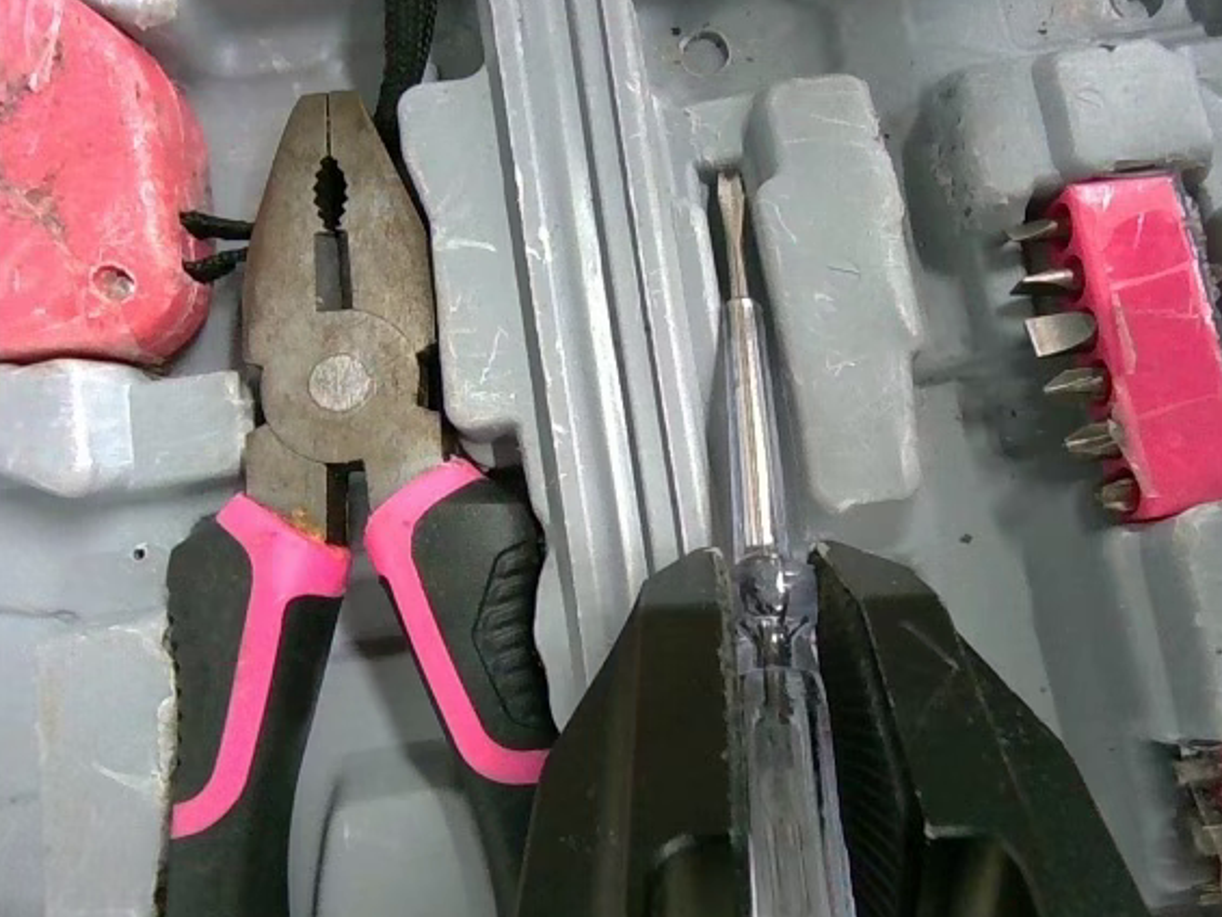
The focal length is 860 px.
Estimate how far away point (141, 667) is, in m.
0.111
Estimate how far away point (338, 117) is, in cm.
12.0
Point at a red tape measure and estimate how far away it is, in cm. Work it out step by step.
Pixel: (83, 165)
Edge pixels: (107, 18), (107, 360)
Apparent size = 360 - 18 = 342 px
True size ≈ 5.0 cm
Distance = focal length * true size / apparent size = 860 * 5.0 / 342 = 12.6 cm
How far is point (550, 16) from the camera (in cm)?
12.1
